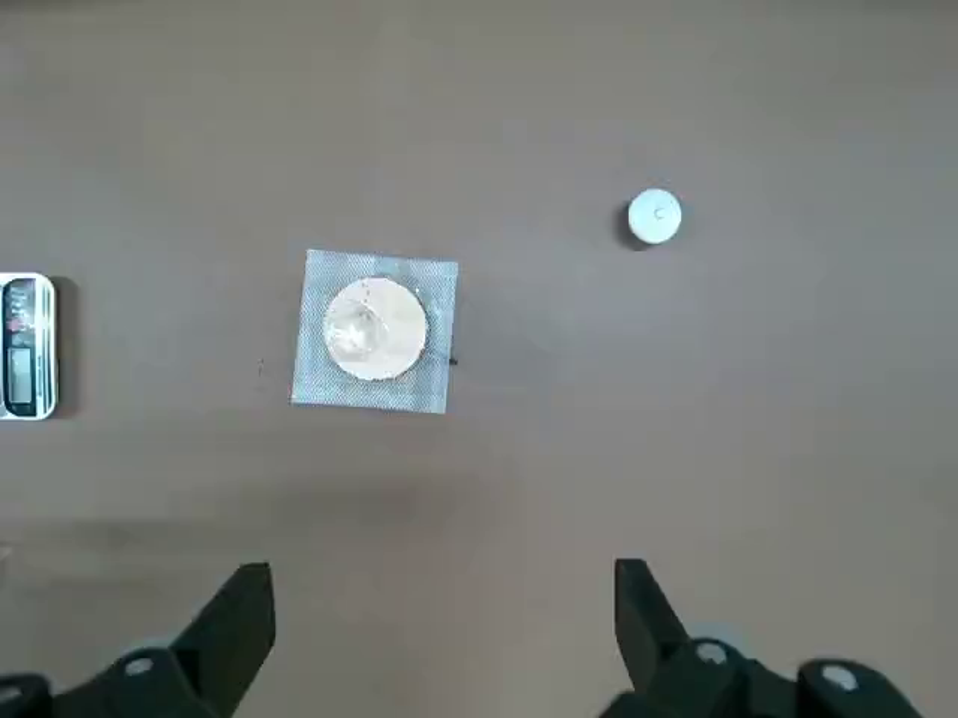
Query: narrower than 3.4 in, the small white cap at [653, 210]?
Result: yes
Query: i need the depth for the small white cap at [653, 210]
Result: roughly 57.0 cm
